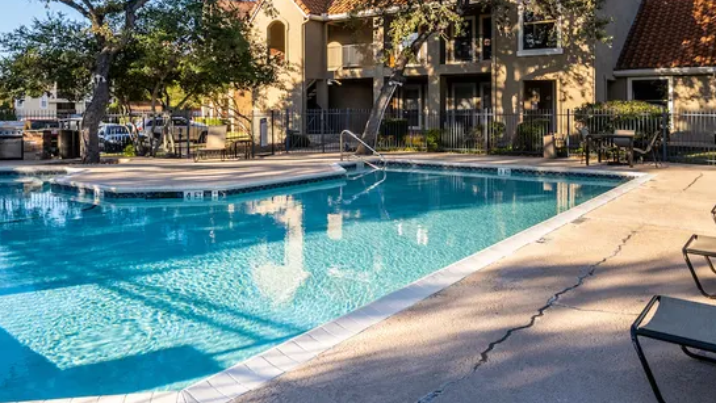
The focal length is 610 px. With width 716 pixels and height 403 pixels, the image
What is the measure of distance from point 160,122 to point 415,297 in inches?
843

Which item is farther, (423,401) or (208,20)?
(208,20)

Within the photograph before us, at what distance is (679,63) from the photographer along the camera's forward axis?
63.3 ft

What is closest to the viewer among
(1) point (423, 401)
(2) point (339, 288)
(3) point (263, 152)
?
(1) point (423, 401)

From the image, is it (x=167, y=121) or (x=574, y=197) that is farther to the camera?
(x=167, y=121)

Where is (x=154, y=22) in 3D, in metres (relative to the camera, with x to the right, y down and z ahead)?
(-6.42, -5.74, 18.71)

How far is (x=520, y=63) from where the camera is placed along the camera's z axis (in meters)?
21.5

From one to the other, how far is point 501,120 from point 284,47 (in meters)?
10.5

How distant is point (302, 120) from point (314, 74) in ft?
7.02

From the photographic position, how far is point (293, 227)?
402 inches

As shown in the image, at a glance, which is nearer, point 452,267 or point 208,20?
point 452,267

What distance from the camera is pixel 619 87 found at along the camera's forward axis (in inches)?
824

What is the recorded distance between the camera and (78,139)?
21.2 meters

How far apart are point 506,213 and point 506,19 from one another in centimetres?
1311

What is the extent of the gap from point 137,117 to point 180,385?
930 inches

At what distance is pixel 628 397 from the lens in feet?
10.5

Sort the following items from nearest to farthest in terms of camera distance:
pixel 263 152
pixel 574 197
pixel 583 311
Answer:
pixel 583 311 → pixel 574 197 → pixel 263 152

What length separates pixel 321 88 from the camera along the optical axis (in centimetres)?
2657

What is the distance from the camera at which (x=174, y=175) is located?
50.1ft

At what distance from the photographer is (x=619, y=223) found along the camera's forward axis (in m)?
7.83

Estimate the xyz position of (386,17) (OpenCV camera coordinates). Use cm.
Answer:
(104, -652, 2043)

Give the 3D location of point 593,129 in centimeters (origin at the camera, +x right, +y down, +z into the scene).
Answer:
(712, -227, 1794)

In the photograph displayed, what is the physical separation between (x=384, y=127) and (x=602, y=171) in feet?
36.3
